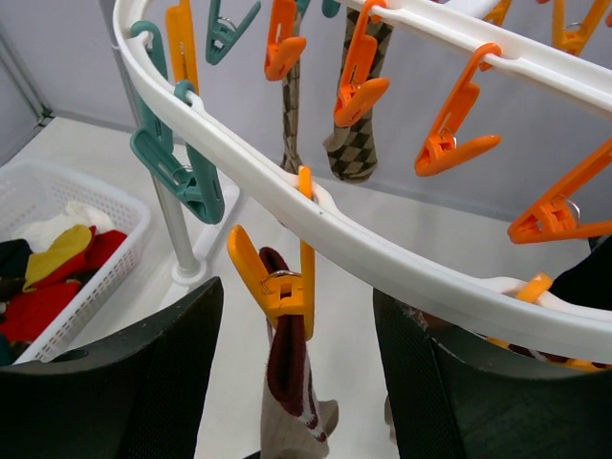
Can you tell how far the point at [89, 273] is from the camera?
About 0.530 metres from the camera.
In this picture, how far from the camera is the point at [93, 218]?
Around 0.581 metres.
Is the point at [264, 120] nearer the camera than the point at [110, 187], or is it the reverse?
The point at [110, 187].
How far away from the viewer does the point at [402, 50] sit?
About 0.535 metres.
What is the Euclidean distance between the point at [402, 50] and the point at [264, 120]?
Around 0.275 metres, point to point.
How far does the camera sit from the point at [205, 228]?
Somewhere near 0.630 metres.
camera to the point at [45, 168] distance pls
That's 0.577 metres.
